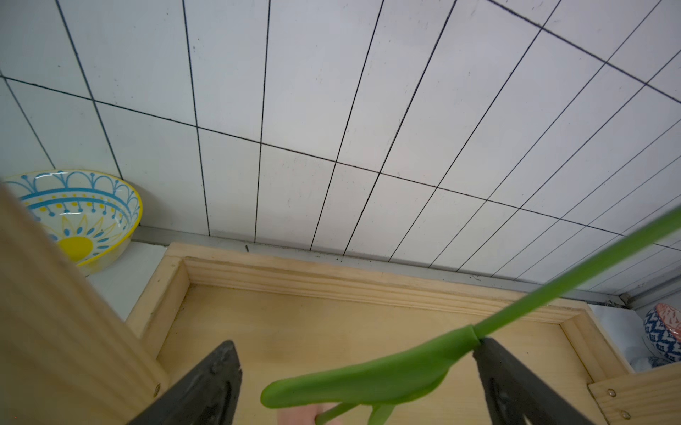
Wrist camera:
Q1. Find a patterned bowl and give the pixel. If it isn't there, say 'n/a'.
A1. <77, 216>

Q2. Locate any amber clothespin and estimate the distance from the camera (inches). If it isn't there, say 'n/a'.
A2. n/a

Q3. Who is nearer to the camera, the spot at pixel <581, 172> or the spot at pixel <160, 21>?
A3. the spot at pixel <160, 21>

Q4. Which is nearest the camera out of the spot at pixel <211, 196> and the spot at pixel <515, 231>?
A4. the spot at pixel <211, 196>

